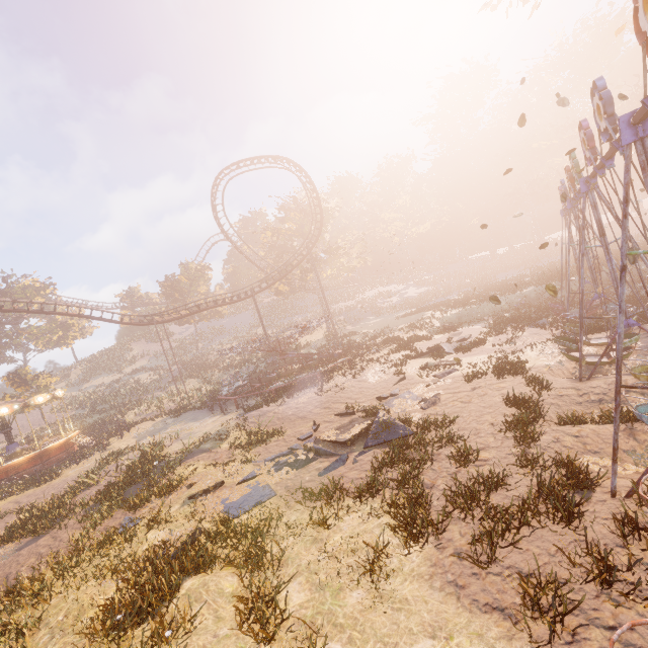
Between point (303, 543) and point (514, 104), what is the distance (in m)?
80.3

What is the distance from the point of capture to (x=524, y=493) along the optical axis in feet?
21.9

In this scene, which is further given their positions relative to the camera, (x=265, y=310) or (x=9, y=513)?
(x=265, y=310)

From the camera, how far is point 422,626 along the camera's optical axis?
15.6ft

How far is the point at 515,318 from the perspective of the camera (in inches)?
862

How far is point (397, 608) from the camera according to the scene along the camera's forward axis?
5.16m

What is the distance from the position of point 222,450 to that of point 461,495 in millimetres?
11260

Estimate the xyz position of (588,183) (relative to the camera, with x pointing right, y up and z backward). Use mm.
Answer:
(7859, 4162, -9617)

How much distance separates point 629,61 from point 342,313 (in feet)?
245

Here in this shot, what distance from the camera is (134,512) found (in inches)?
438

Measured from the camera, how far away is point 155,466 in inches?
603

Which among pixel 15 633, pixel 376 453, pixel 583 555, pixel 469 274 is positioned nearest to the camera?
pixel 583 555

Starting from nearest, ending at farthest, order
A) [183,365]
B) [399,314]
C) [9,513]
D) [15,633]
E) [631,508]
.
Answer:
[631,508] < [15,633] < [9,513] < [399,314] < [183,365]

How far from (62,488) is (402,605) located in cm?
1914

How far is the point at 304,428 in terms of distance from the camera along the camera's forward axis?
14734 mm

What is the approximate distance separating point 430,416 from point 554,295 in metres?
5.58

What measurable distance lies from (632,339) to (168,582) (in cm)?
1503

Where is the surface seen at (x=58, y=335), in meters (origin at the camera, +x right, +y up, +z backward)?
(-46.50, -2.04, -56.69)

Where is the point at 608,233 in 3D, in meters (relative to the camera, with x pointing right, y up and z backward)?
(59.50, 18.98, -67.88)

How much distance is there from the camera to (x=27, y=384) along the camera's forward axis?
124ft

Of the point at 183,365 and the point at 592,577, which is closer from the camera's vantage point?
the point at 592,577

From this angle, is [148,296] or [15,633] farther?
[148,296]

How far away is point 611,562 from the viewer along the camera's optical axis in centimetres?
454
